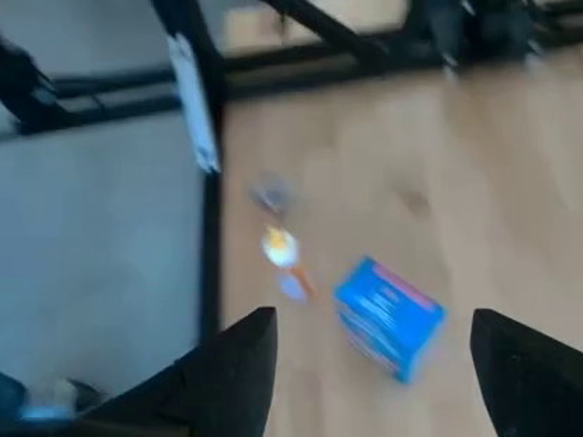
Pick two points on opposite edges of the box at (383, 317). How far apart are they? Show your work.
True size ≈ 7.4 cm
Opposite edges: (339, 288), (424, 345)
Size in pixels = sqrt((424 - 339)^2 + (345 - 288)^2) = 102 px
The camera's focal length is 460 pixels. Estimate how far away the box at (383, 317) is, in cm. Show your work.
Distance = focal length * true size / size in pixels = 460 * 7.4 / 102 = 33.4 cm
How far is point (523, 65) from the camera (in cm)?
58.7
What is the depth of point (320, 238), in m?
0.508
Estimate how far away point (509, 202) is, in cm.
50.0
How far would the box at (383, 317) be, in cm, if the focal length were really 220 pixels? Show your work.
Distance = focal length * true size / size in pixels = 220 * 7.4 / 102 = 16.0 cm
